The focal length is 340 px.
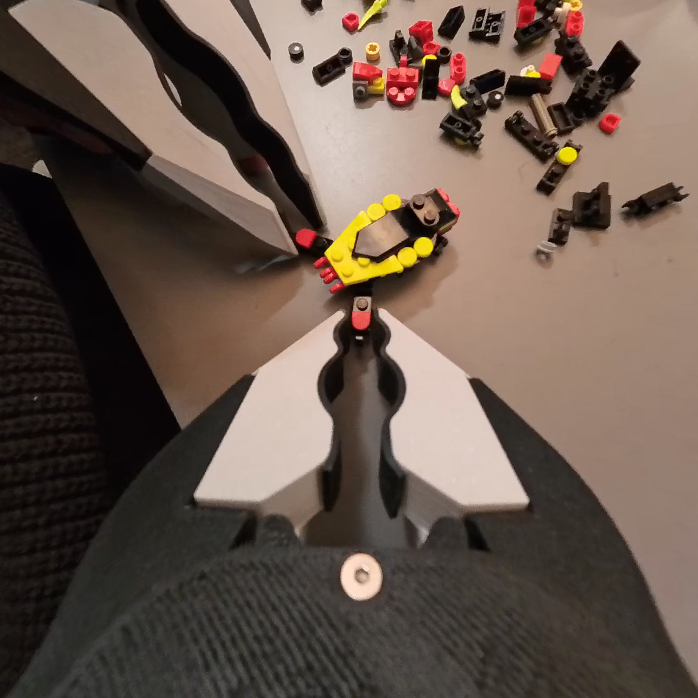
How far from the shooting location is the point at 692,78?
0.532ft

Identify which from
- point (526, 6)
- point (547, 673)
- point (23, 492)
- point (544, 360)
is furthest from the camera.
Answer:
point (526, 6)

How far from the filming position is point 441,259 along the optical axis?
0.158m

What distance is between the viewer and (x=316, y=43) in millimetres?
185

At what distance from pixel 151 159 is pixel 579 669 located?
15.3 cm

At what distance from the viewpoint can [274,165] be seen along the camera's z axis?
0.486ft

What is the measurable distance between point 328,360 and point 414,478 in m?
0.044

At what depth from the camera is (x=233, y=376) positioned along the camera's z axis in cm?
15.7

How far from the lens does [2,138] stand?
1110 millimetres

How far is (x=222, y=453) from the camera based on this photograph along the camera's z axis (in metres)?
0.075

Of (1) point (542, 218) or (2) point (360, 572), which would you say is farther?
(1) point (542, 218)

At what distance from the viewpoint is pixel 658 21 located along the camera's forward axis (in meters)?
0.169

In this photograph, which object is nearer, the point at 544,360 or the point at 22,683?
the point at 22,683

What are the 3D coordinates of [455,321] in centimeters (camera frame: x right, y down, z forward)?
(4.9, -1.3, 15.3)

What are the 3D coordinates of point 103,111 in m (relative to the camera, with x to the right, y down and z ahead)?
(-0.072, -0.070, 0.102)

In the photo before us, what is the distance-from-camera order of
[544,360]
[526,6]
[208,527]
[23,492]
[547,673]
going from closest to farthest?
1. [547,673]
2. [208,527]
3. [23,492]
4. [544,360]
5. [526,6]

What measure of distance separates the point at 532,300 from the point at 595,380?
0.142 ft

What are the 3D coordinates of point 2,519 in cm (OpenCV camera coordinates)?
(-10.3, 5.1, 10.8)

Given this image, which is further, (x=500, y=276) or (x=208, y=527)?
(x=500, y=276)

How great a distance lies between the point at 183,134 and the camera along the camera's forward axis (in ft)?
0.379

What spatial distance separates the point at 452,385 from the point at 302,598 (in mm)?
60

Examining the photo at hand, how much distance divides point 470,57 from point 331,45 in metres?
0.076

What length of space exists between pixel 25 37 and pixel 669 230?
24.3 cm
